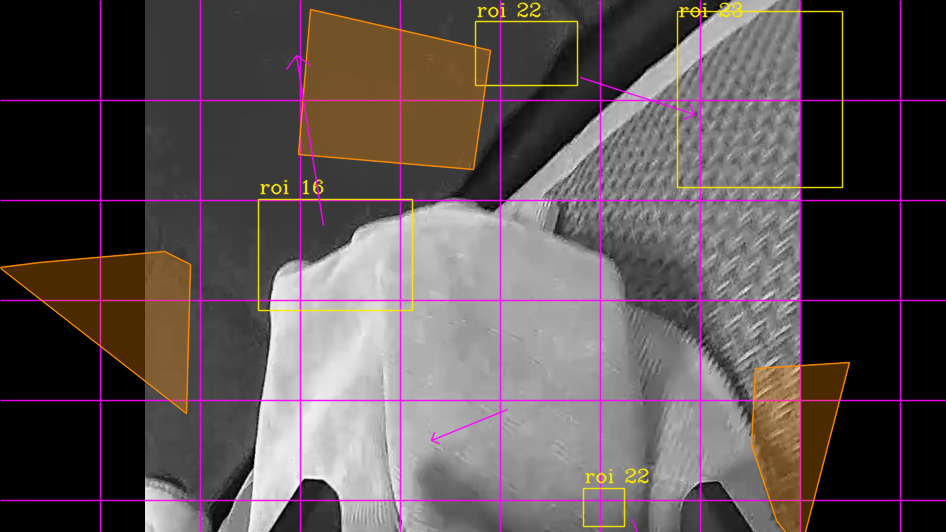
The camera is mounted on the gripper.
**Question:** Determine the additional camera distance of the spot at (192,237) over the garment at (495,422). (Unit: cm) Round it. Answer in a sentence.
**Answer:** Subtracting the depth of the garment at (495,422) from that of the spot at (192,237) gives 44 centimeters.

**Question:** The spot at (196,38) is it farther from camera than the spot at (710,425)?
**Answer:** Yes.

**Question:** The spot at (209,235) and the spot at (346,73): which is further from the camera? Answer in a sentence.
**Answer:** Seen from the camera, of the spot at (209,235) and the spot at (346,73) the further one is the spot at (209,235).

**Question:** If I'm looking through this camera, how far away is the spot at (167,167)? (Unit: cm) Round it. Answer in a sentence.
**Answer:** The range from the camera to the spot at (167,167) is 57 centimeters.

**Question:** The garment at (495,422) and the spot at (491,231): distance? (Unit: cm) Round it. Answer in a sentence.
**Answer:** A straight line from the garment at (495,422) to the spot at (491,231) would be 7 centimeters long.

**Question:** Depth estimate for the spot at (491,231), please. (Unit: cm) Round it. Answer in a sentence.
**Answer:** The z-distance from the camera to the spot at (491,231) is 20 centimeters.

